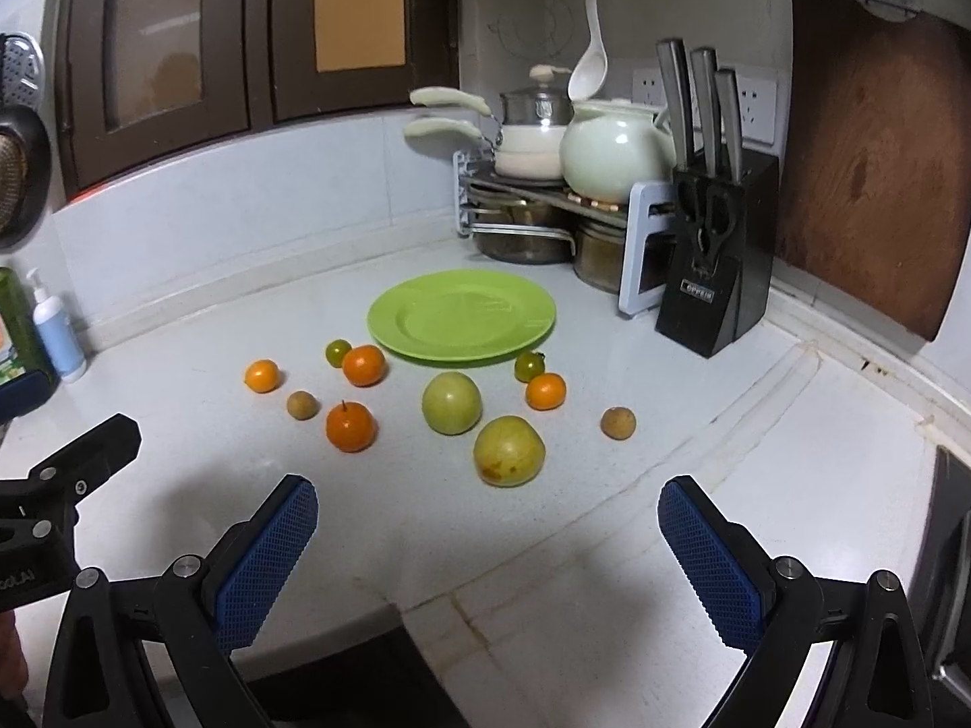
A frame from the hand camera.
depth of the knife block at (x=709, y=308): 39.9 cm
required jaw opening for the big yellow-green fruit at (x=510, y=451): 4.8 cm
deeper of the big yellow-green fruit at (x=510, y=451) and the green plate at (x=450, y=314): the green plate
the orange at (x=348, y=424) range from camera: 30.5 cm
